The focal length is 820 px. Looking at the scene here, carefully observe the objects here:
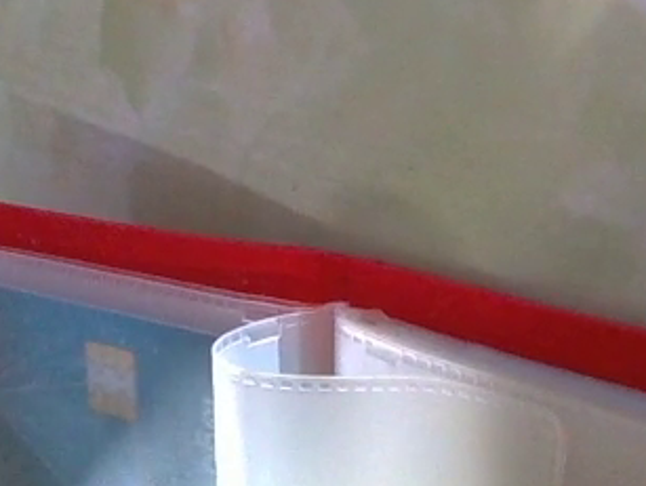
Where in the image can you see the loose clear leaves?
(396, 470)

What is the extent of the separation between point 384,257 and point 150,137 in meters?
0.04

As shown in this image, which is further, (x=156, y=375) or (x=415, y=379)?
(x=156, y=375)

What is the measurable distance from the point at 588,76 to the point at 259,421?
0.06 metres

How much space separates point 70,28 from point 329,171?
0.181 feet

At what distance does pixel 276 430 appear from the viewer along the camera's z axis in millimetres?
101

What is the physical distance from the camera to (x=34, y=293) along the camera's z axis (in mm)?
127

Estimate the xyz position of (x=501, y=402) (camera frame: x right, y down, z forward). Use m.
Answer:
(0.019, 0.017, 0.087)

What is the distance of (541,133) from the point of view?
0.09 m

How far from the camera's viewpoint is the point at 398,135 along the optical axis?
100 millimetres

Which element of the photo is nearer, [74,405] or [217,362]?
[217,362]

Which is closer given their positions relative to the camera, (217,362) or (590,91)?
(590,91)

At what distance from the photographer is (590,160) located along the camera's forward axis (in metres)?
0.09

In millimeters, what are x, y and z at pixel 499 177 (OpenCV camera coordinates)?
(20, -7, 92)

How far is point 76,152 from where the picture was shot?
14.3 centimetres

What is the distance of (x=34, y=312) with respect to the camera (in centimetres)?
12.8

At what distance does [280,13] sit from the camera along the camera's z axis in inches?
4.30
